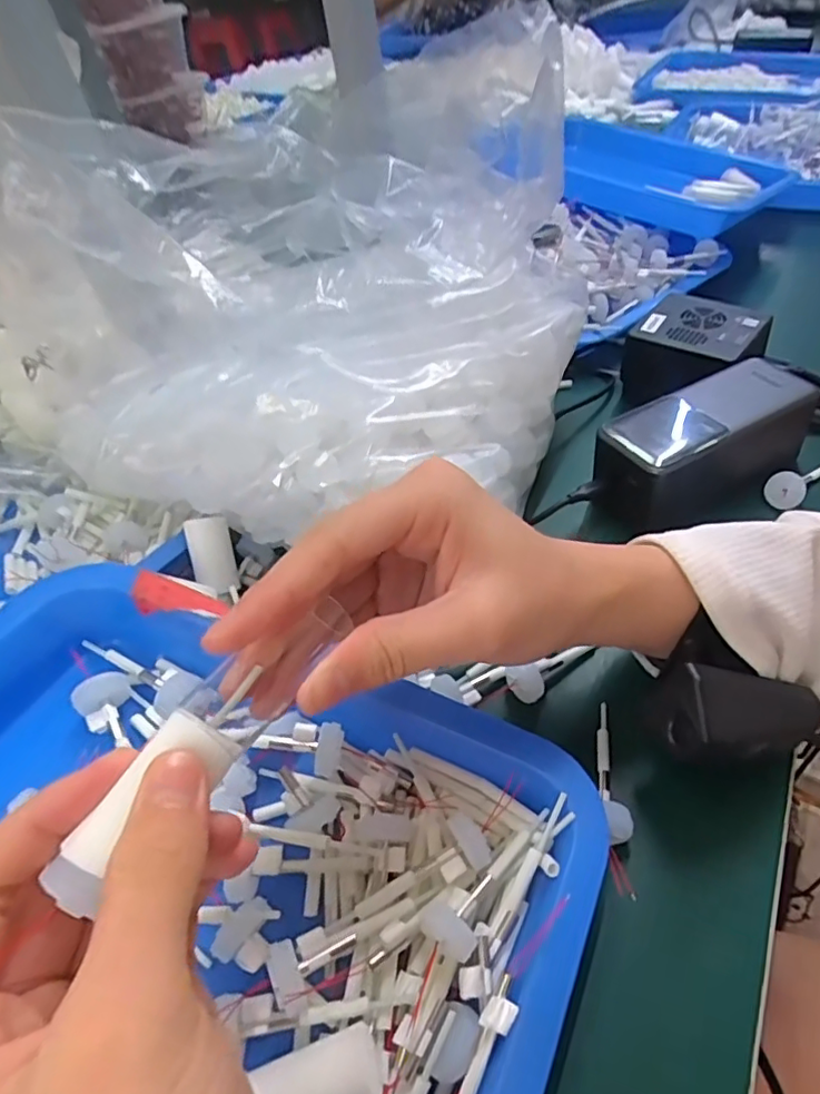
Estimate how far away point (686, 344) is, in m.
0.410
